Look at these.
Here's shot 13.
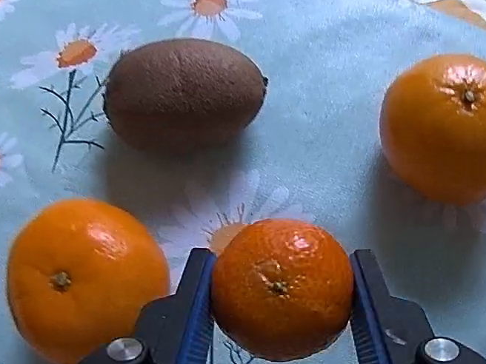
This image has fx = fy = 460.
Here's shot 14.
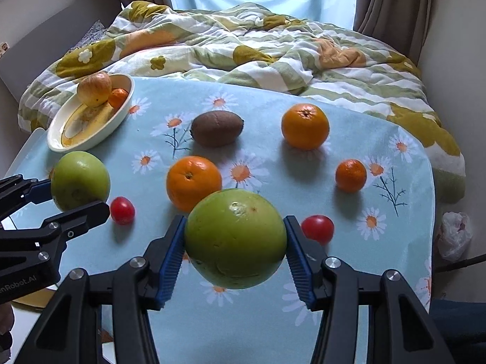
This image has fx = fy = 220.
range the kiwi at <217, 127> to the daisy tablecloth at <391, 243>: 24.4 cm.
